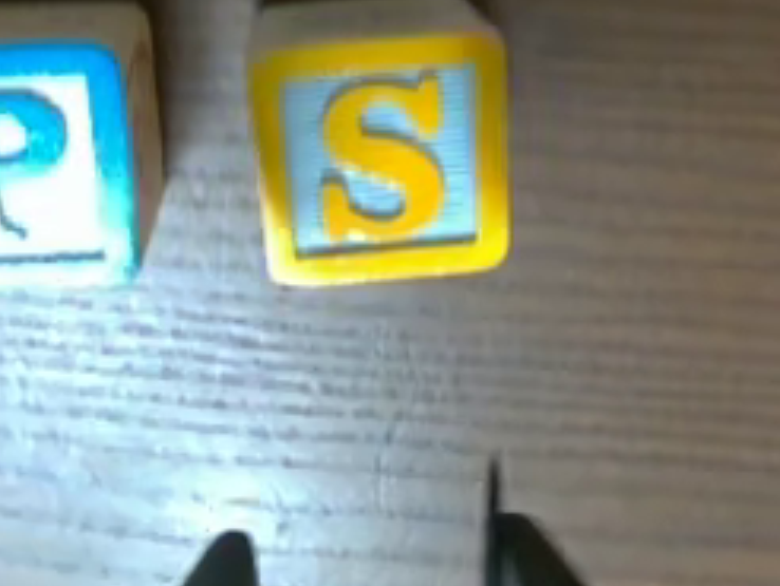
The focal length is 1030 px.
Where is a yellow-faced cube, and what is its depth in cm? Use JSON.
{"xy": [378, 77], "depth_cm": 11.8}
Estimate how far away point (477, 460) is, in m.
0.174
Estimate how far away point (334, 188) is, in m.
0.123
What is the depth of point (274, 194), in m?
0.122
